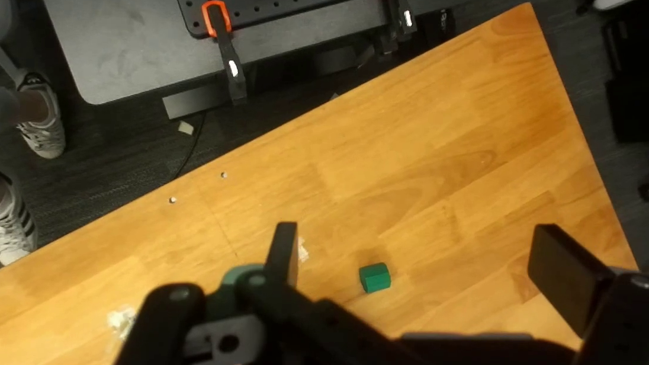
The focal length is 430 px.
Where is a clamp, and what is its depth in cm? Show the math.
Pixel: (217, 21)
Endpoints: (210, 1), (243, 100)
Size in pixels = √((243 - 210)² + (100 - 1)²) = 104 px
Real size ≈ 12.0 cm
Distance = focal length · real size / size in pixels = 430 · 12.0 / 104 = 49.6 cm
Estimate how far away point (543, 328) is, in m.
0.74
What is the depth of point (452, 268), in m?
0.70
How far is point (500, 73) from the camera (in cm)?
69.5
